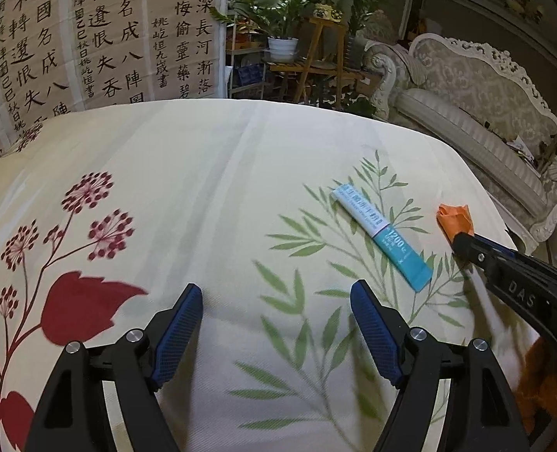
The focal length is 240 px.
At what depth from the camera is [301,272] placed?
0.453ft

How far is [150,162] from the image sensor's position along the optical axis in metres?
0.19

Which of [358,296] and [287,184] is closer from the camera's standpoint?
[358,296]

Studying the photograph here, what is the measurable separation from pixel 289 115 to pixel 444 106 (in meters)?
1.49

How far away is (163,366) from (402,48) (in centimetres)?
413.3

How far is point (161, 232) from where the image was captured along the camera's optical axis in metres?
0.14

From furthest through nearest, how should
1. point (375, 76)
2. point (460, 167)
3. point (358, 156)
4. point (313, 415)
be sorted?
point (375, 76), point (460, 167), point (358, 156), point (313, 415)

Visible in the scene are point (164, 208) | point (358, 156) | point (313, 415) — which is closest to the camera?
point (313, 415)

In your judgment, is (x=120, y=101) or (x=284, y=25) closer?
(x=120, y=101)

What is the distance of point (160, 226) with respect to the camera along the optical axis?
14.7 centimetres

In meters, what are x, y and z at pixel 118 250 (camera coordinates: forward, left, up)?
(0.131, 0.105, -0.016)

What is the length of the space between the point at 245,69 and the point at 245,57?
8.0 cm

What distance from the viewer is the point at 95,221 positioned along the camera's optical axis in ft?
0.46

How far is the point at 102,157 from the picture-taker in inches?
7.49

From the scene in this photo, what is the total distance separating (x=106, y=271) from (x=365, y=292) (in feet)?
0.49

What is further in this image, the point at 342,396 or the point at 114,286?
the point at 114,286

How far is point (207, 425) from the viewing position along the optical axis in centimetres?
7.8

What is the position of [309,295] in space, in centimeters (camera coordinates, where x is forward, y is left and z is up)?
(12.9, -1.7, -3.9)

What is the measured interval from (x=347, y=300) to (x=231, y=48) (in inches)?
52.67

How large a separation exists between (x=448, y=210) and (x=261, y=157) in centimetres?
17.7

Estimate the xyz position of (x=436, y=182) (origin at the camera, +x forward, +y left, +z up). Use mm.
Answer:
(221, -176, 49)

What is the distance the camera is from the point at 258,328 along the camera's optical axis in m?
0.11

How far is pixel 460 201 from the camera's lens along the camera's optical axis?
0.674 feet
